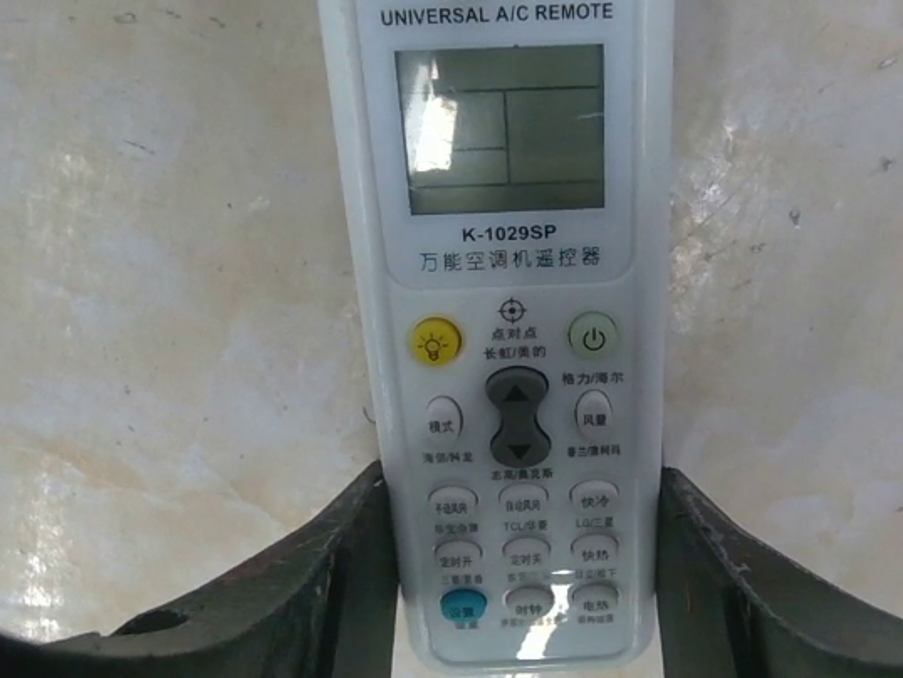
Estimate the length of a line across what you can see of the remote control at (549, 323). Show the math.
Real span ≈ 4.8 cm
Edge pixels: (363, 323), (663, 323)
Apparent span = 663 - 363 = 300 px
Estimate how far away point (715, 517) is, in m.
0.112
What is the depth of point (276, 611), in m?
0.075
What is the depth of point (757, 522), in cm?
16.0
